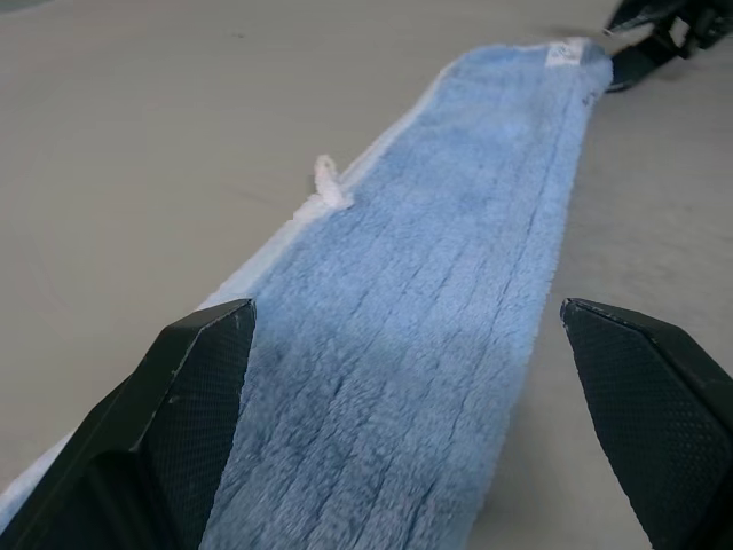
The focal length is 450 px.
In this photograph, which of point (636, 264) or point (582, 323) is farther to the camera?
point (636, 264)

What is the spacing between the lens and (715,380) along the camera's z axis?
66 millimetres

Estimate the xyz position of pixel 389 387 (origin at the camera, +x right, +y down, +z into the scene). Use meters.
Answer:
(0.007, 0.031, 0.127)

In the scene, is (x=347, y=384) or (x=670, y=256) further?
(x=670, y=256)

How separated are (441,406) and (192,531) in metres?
0.073

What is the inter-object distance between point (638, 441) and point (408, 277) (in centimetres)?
9.4

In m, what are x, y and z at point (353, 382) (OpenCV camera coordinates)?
(-0.004, 0.030, 0.127)

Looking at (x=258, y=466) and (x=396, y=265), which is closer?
(x=258, y=466)

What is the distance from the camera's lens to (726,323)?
172 mm

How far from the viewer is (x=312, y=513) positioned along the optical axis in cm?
9.9

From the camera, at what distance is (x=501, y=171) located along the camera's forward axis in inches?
8.38

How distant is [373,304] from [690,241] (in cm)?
16.1

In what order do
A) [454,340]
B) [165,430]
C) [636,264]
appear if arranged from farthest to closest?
[636,264], [454,340], [165,430]

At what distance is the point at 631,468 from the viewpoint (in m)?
0.076

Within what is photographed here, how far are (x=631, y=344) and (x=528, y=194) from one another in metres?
0.134

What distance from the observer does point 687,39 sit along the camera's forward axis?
11.75 inches

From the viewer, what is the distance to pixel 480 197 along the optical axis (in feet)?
0.648

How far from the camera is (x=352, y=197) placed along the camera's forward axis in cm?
19.3

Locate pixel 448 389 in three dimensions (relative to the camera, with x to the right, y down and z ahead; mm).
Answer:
(23, 32, 128)

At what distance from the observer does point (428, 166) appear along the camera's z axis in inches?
8.50

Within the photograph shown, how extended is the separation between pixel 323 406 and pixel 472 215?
0.106 metres

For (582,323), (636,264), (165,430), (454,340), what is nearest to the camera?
(165,430)

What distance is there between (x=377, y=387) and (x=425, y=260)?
0.190ft
